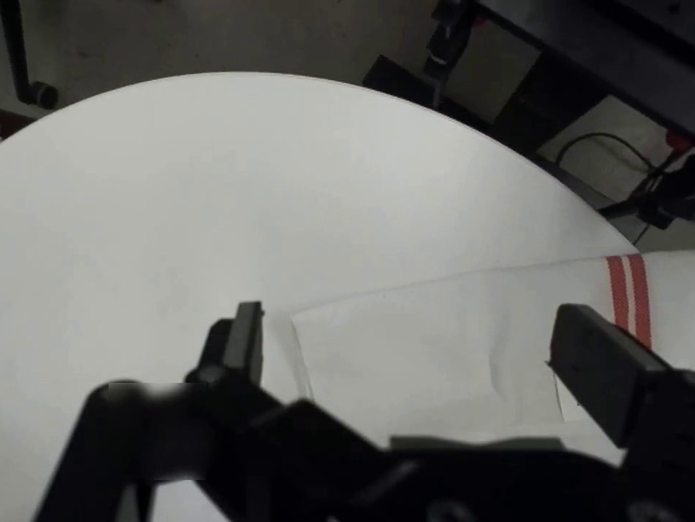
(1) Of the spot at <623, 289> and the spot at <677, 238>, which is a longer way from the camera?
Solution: The spot at <677, 238>
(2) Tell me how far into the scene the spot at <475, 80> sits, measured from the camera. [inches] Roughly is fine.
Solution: 47 inches
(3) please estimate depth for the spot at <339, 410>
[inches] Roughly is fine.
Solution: 18 inches
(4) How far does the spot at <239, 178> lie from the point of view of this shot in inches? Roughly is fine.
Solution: 19 inches
